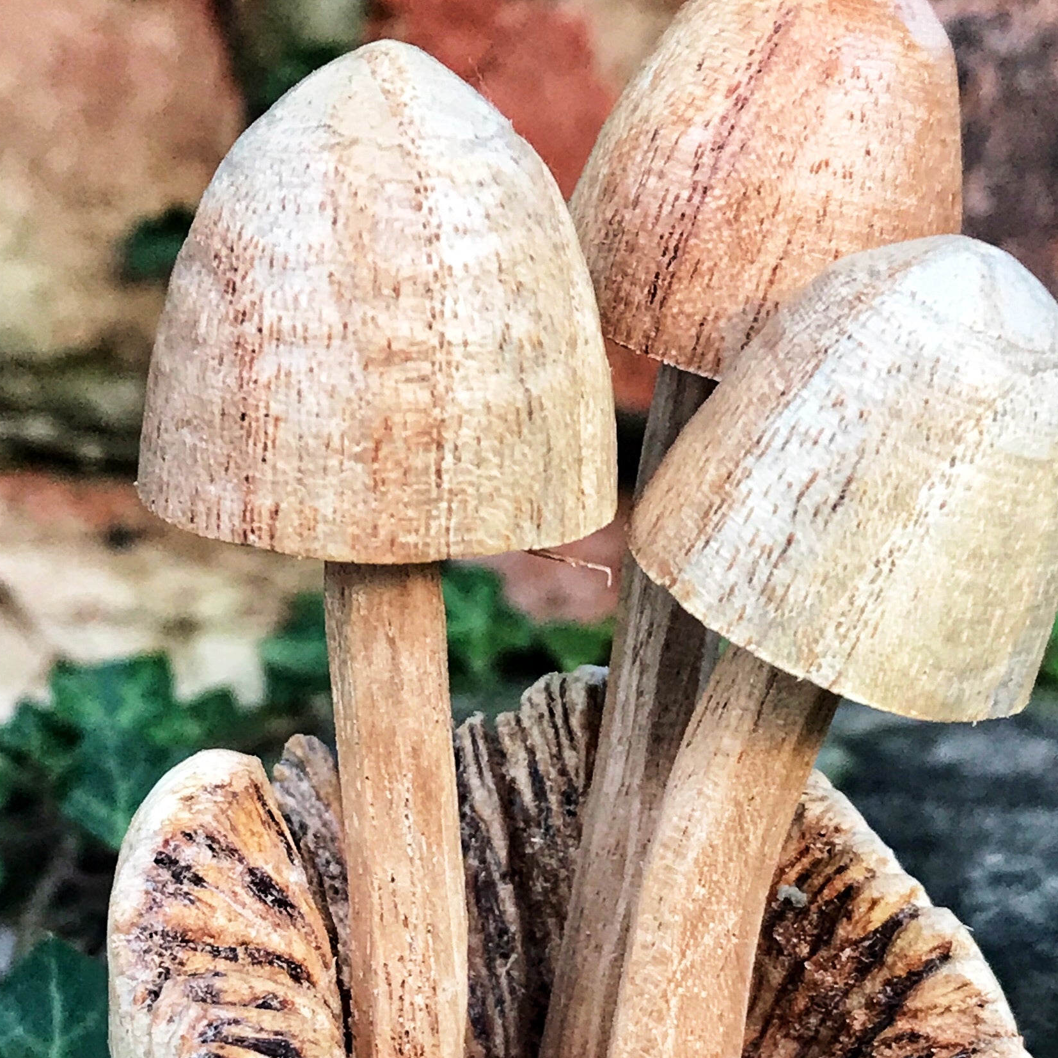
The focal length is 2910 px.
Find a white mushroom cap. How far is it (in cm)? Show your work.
Pixel: (381, 333)
Edge pixels: (377, 43), (385, 560)
Size in the image = √((385 - 377)² + (560 - 43)²) = 517 px
Real size ≈ 4.9 cm
Distance = focal length · real size / size in the image = 2910 · 4.9 / 517 = 27.6 cm
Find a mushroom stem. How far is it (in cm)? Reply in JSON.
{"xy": [614, 850], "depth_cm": 32.4}
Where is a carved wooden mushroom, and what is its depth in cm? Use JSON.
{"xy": [690, 283], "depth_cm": 29.6}
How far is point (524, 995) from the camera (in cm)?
35.7
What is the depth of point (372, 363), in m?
0.272
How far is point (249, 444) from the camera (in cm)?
27.4
